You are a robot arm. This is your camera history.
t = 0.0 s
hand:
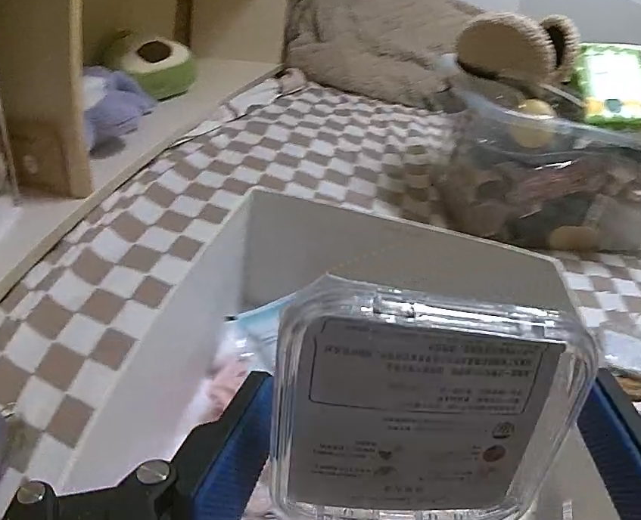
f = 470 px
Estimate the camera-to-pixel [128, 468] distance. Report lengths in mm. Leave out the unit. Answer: 210
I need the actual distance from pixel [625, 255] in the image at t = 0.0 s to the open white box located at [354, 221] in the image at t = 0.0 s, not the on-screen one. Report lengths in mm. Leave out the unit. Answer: 487
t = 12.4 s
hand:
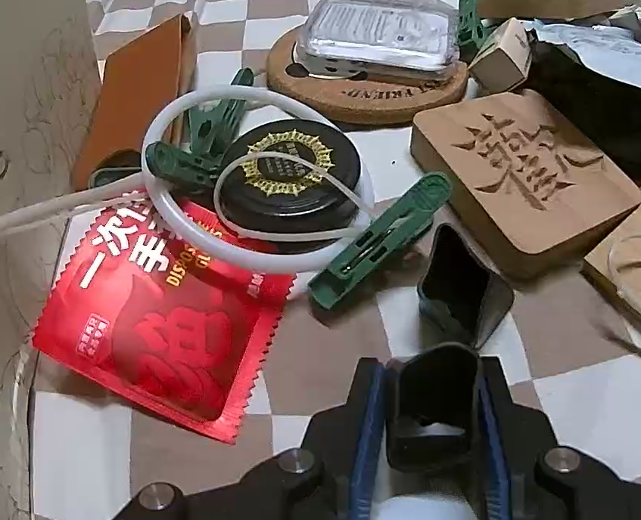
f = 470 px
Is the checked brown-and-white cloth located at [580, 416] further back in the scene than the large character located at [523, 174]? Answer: Nope.
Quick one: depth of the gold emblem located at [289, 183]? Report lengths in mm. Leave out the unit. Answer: 149
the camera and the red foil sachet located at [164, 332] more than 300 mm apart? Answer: Nope.
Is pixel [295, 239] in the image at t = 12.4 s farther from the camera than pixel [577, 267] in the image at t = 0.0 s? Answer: Nope.
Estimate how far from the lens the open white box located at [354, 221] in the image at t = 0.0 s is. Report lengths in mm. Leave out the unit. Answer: 368
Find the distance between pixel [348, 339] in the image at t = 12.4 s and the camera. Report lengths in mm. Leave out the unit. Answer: 133
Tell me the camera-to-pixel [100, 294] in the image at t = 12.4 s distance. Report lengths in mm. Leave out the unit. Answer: 120
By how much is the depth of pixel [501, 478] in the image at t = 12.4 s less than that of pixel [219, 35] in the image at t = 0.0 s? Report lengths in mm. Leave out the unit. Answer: 948
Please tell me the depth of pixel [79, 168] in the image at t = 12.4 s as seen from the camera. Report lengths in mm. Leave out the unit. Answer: 168
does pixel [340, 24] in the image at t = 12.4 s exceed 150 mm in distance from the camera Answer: Yep.
